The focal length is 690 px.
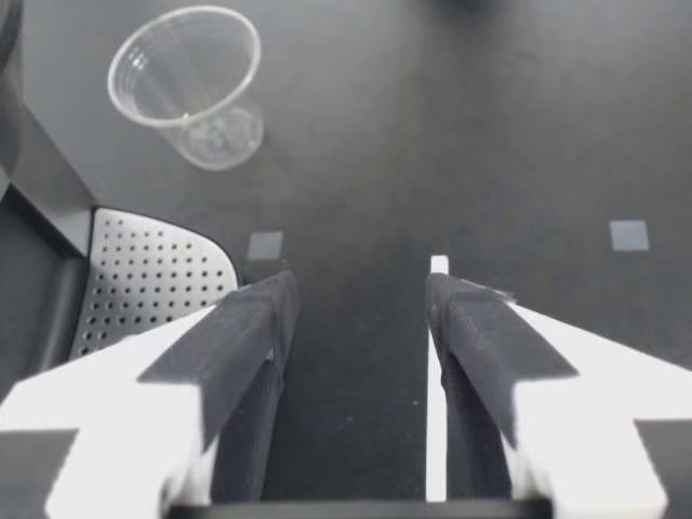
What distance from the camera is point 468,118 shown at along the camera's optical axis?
441 mm

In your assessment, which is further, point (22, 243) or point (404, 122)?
point (404, 122)

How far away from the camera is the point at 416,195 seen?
420 mm

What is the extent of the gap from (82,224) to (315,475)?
19.8 centimetres

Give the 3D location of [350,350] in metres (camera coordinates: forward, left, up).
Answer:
(0.379, 0.009, -0.052)

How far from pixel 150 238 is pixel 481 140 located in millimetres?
209

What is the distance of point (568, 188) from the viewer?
1.331ft

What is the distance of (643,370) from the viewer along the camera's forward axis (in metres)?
0.073

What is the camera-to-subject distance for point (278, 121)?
465mm

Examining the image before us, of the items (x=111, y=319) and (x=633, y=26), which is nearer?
(x=111, y=319)

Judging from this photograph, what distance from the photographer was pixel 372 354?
1.233 feet

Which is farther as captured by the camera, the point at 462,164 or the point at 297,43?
the point at 297,43

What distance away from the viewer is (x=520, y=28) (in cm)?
47.0

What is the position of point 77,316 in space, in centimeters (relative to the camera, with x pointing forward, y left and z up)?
(38.4, 16.2, -3.4)

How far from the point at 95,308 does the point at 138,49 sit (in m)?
0.161

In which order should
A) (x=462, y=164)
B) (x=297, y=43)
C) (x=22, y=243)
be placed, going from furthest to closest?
(x=297, y=43) > (x=462, y=164) > (x=22, y=243)

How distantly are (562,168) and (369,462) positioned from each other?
20.5 cm

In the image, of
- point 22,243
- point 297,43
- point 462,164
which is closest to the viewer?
point 22,243

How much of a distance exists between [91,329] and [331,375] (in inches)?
5.27

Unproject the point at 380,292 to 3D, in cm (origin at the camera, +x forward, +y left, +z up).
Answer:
(39.2, -0.7, -2.1)

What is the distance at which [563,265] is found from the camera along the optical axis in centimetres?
38.3

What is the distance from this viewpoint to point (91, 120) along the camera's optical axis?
0.493 metres

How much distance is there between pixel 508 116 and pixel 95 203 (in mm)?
262
